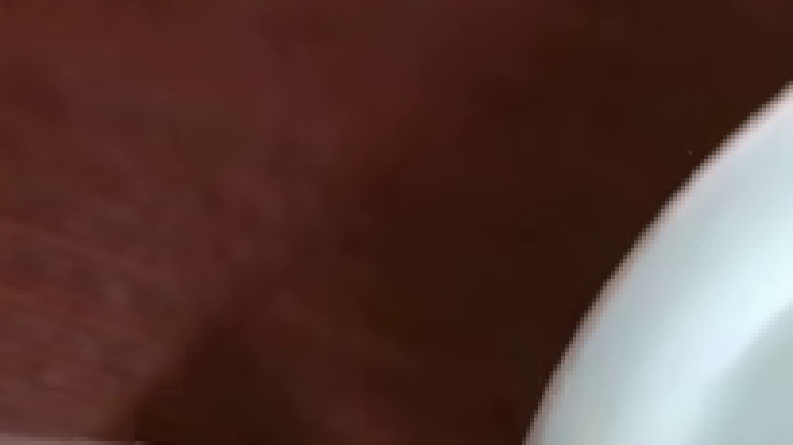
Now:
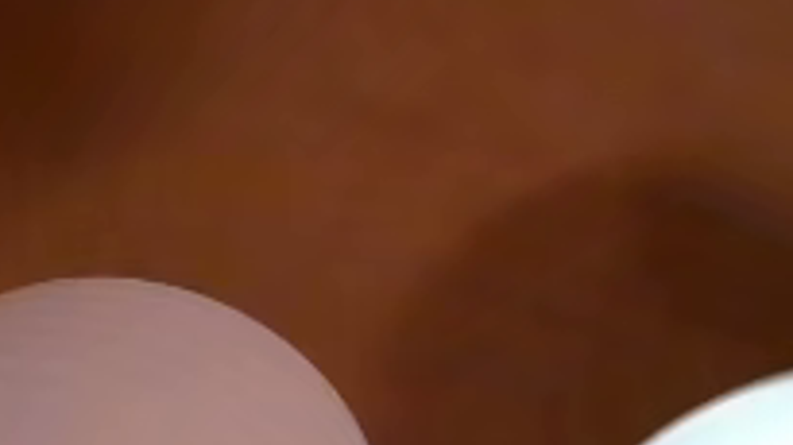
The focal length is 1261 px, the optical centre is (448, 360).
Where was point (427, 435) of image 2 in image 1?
[338, 171]
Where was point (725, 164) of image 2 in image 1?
out of view
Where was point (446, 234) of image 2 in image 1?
out of view
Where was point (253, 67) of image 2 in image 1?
out of view
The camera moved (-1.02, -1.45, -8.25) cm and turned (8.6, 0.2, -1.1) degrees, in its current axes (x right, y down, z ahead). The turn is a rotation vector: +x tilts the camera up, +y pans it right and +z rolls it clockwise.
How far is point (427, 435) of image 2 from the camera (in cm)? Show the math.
Match in image 1: (338, 171)
Lens distortion: small
Without the rotation = (338, 171) rotated by (-8.6, -0.2, 1.1) degrees = (337, 360)
Disparity in x = 337 - 427 = -90 px
Pixels from centre = 337 - 448 = -111 px
Depth = (focal length * move right - pixels from centre * move ahead) / disparity = (1261 * (-1.02) - (-111) * (-8.25)) / (-90) = (-1286.22 - 915.75) / (-90) = -2201.97 / (-90) = 24.5 cm
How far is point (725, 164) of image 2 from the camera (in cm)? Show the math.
Match in image 1: out of view, so can't triangulate
Estimated depth: about 24.3 cm
